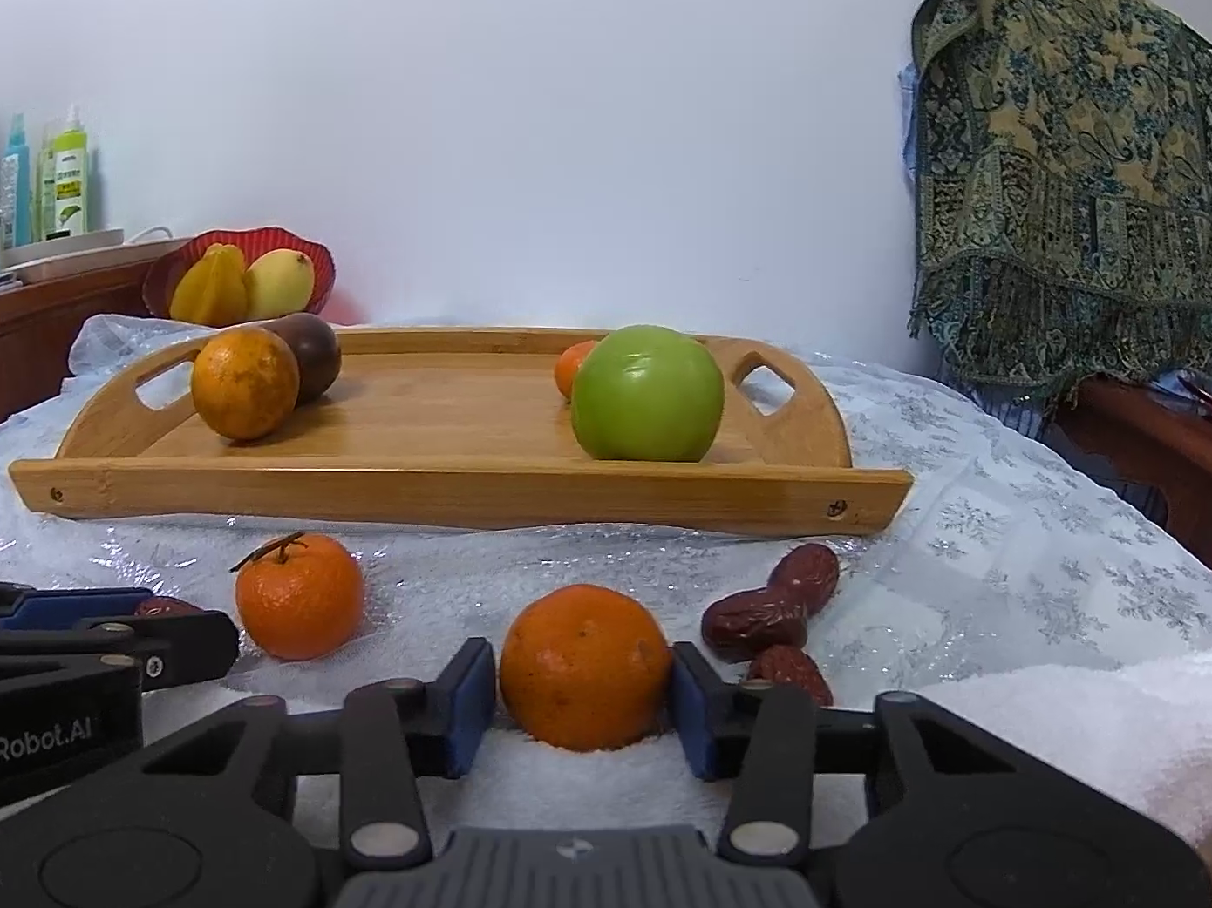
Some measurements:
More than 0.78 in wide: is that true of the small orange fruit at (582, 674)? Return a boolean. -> true
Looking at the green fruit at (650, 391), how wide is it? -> 2.2 in
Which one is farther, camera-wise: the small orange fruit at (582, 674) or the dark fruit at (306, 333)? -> the dark fruit
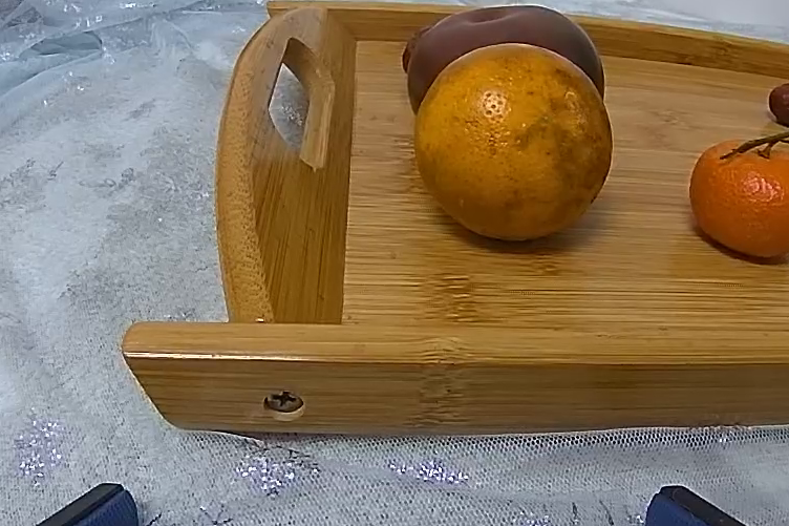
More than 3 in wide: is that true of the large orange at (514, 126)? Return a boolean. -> false
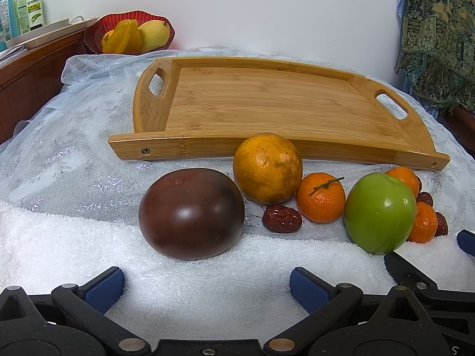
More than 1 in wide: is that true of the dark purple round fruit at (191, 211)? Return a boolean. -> true
